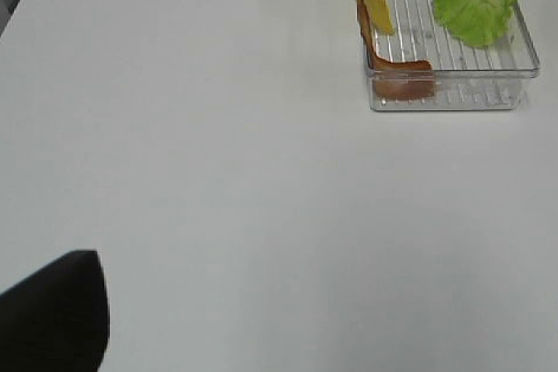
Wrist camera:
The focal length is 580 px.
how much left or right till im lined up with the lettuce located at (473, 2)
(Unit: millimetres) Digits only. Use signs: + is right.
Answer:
+127
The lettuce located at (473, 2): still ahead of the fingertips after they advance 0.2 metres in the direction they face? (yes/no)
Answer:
yes
